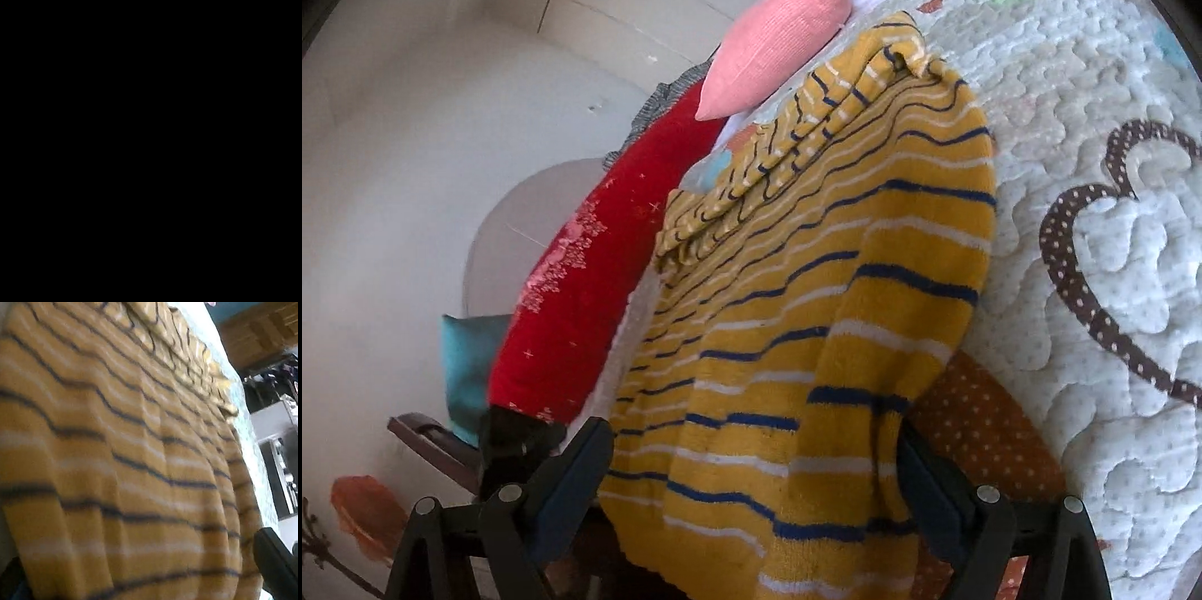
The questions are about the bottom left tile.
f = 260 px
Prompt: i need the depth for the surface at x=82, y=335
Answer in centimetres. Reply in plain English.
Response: The camera is separated from the surface at x=82, y=335 by 18.2 centimetres.

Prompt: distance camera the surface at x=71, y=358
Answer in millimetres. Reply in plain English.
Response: Seen from the camera, the surface at x=71, y=358 lies at a depth of 157 millimetres.

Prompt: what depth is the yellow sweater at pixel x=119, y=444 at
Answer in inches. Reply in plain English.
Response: In this image, the depth of the yellow sweater at pixel x=119, y=444 is roughly 6.5 inches.

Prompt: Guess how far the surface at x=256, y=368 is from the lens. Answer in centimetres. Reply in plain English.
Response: The surface at x=256, y=368 appears at a camera distance of 245.3 centimetres.

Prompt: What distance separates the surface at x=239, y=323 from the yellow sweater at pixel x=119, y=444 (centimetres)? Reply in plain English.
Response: As the crow flies, the surface at x=239, y=323 to the yellow sweater at pixel x=119, y=444 is 334.5 centimetres.

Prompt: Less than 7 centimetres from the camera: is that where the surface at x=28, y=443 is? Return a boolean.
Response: False

